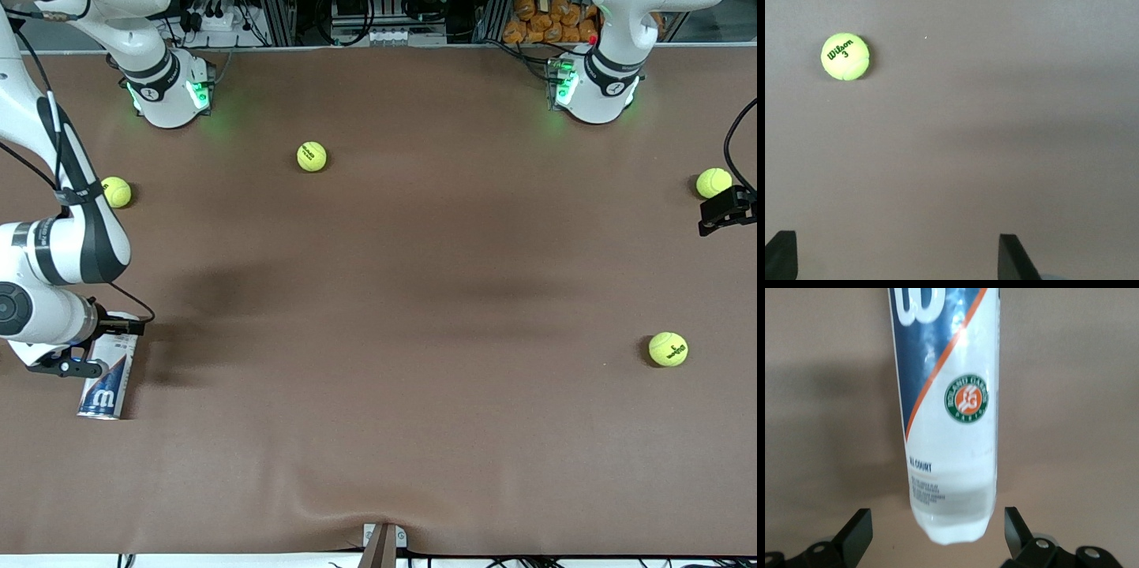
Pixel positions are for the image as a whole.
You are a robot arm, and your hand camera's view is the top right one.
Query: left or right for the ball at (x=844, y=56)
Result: Left.
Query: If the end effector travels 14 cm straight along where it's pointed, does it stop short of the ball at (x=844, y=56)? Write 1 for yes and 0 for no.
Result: 1
